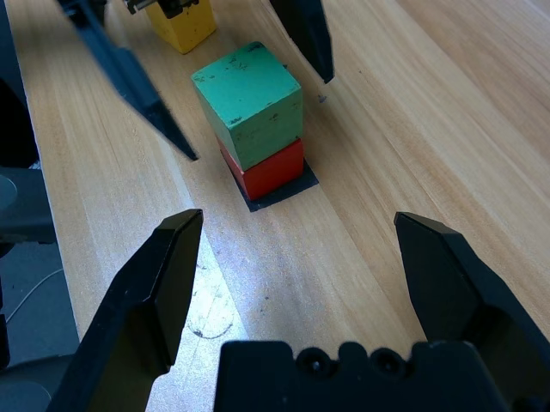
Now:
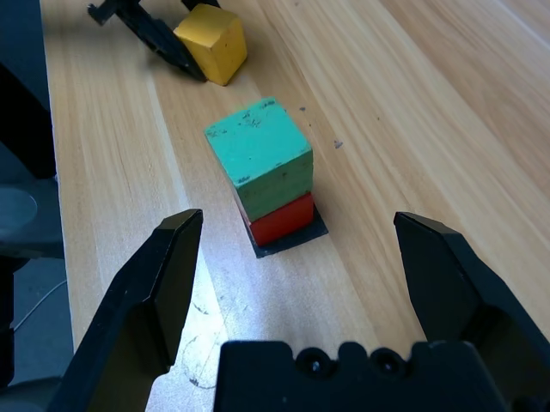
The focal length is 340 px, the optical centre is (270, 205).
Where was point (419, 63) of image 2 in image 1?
[397, 16]
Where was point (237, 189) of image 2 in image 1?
[230, 130]
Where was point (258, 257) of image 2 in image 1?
[251, 211]
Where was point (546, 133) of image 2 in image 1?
[521, 76]
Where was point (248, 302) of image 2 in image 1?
[245, 254]
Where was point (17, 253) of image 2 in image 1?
[1, 238]
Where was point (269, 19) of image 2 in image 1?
out of view
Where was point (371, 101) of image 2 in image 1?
[352, 55]
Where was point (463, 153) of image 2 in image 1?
[444, 99]
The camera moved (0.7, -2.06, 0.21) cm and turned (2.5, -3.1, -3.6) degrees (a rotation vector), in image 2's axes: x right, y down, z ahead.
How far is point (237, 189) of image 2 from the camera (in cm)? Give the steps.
Same point in image 1: (230, 130)
Lens distortion: small
Corrected for the turn = (230, 130) rotated by (-2.5, 3.1, 3.6) degrees = (253, 144)
Shift in y = 144 − 189 = -45 px
Pixels from centre = 144 − 205 = -61 px
Depth = (focal length × move down − pixels from centre × move ahead) ÷ shift = (340 × (-2.06) − (-61) × 0.21) ÷ (-45) = (-700.4 − (-12.81)) ÷ (-45) = -687.59 ÷ (-45) = 15.3 cm
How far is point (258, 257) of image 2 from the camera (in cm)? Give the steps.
Same point in image 1: (251, 211)
Lens distortion: small
Corrected for the turn = (251, 211) rotated by (-2.5, 3.1, 3.6) degrees = (269, 225)
Shift in y = 225 − 257 = -32 px
Pixels from centre = 225 − 205 = 20 px
Depth = (focal length × move down − pixels from centre × move ahead) ÷ shift = (340 × (-2.06) − 20 × 0.21) ÷ (-32) = (-700.4 − 4.2) ÷ (-32) = -704.6 ÷ (-32) = 22.0 cm
